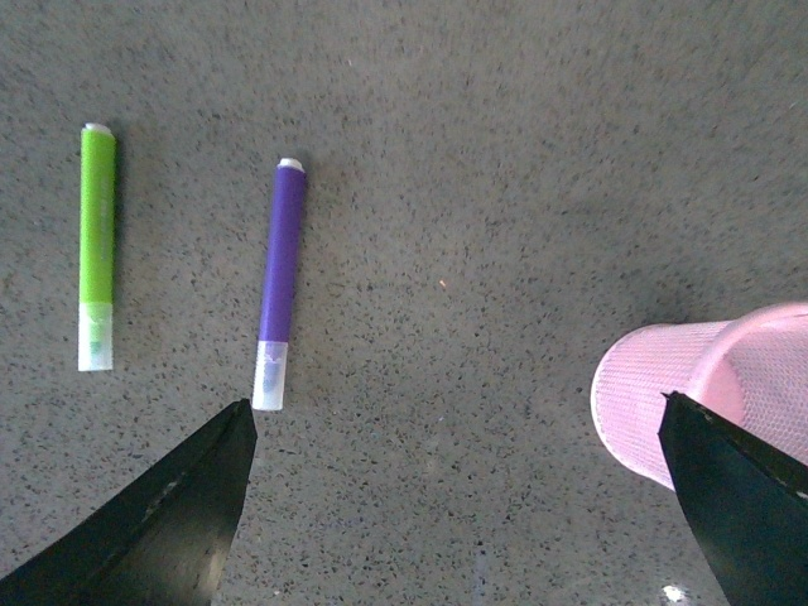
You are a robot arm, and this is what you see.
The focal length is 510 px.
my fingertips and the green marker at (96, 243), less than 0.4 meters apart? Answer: yep
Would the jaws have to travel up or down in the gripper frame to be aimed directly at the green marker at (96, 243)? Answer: down
